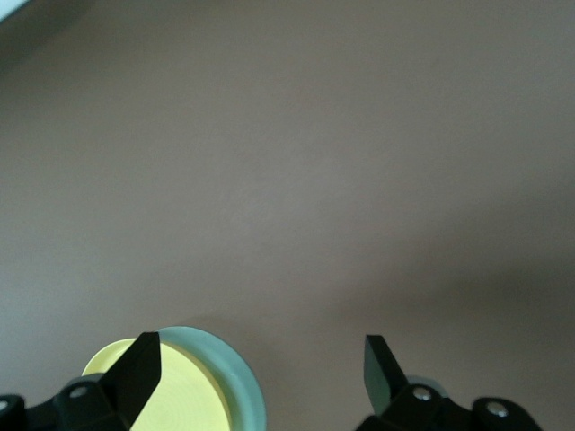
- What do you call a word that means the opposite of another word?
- A word with the opposite meaning is called an antonym.
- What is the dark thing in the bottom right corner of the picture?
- A gripper finger
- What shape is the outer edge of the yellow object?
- Its visible outer edge is round.
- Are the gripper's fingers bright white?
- No, the gripper's fingers are black.
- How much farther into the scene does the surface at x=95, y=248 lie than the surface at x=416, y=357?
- 3.6 in
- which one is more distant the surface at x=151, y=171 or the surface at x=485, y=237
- the surface at x=151, y=171
